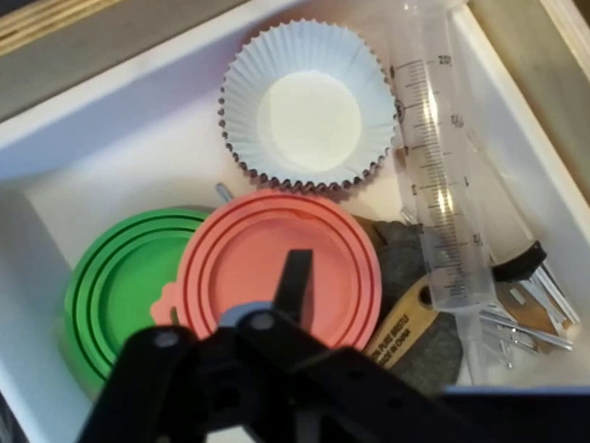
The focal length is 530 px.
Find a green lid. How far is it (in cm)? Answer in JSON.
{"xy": [130, 261], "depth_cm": 24.5}
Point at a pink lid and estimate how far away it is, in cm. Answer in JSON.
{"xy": [274, 221], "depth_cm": 24.5}
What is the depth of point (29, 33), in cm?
17.5
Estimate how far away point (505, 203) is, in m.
0.26
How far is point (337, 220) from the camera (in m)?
0.24
